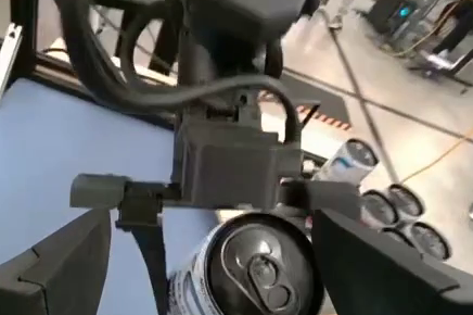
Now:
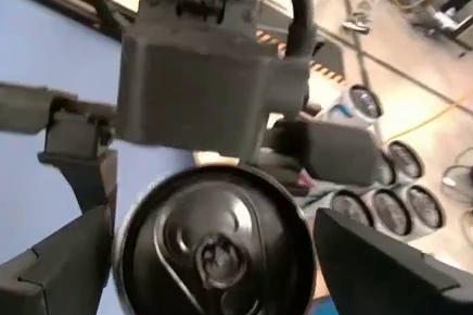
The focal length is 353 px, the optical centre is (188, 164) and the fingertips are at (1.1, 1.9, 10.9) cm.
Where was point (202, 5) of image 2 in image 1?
[223, 111]
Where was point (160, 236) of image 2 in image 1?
[225, 259]
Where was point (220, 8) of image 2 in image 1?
[235, 111]
